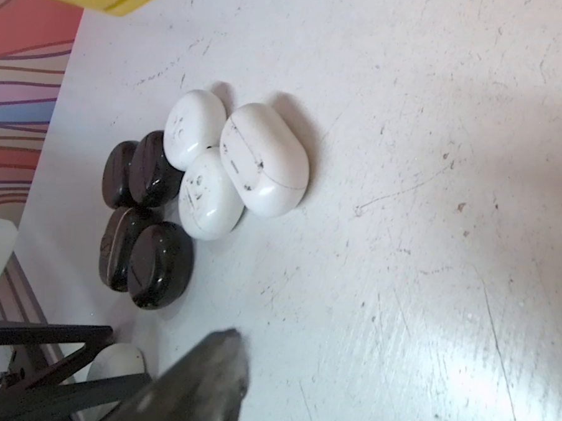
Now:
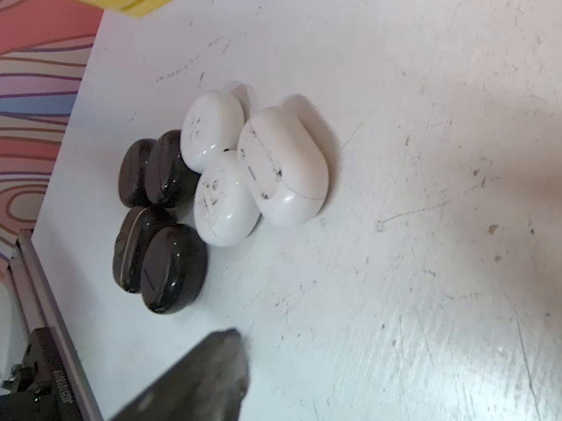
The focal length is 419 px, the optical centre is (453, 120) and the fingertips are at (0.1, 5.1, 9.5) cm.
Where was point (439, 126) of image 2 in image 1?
[411, 114]
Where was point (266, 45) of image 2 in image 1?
[246, 44]
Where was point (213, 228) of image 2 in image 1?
[198, 223]
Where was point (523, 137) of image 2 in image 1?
[487, 120]
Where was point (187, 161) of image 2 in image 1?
[170, 160]
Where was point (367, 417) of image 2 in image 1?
[350, 390]
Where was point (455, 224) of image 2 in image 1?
[427, 204]
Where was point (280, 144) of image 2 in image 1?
[261, 138]
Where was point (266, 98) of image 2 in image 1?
[247, 95]
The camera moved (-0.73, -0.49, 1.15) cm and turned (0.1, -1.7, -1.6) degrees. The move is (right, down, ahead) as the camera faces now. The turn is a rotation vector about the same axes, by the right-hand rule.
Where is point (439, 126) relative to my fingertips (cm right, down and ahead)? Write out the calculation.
Match in image 1: (411, 114)
Lens distortion: small
Without the rotation = (411, 114) rotated by (-0.1, 1.7, 1.6) degrees = (424, 114)
Disparity in x = 424 − 439 = -15 px
Pixels from centre = 424 − 453 = -29 px
Depth = (focal length × move right − pixels from centre × move ahead) / disparity = (419 × (-0.73) − (-29) × 1.15) / (-15) = (-305.87 − (-33.35)) / (-15) = -272.52 / (-15) = 18.2 cm
Right of the camera = (x − centre x) × depth / focal length = (439 − 453) × 18.2 / 419 = -0.6 cm
Down from the camera = (y − centre y) × depth / focal length = (126 − 120) × 18.2 / 419 = 0.3 cm
From the fingertips = (right, down, depth) − fingertips = (-0.6, 0.3, 18.2) − (0.1, 5.1, 9.5) = (-0.7, -4.8, 8.7) cm
Is that point where the fingertips would close? no
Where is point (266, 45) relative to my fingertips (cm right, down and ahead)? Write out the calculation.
Match in image 1: (246, 44)
Lens distortion: small
Without the rotation = (246, 44) rotated by (-0.1, 1.7, 1.6) degrees = (263, 40)
Disparity in y = 40 − 45 = -5 px, too small to triangulate
Depth by eye ≈ 27.2 cm
Right of the camera ≈ -12.1 cm
Down from the camera ≈ -4.5 cm
From the fingertips = (right, down, depth) − fingertips = (-12.1, -4.5, 27.2) − (0.1, 5.1, 9.5) = (-12.2, -9.6, 17.7) cm
Is that point where the fingertips would close? no
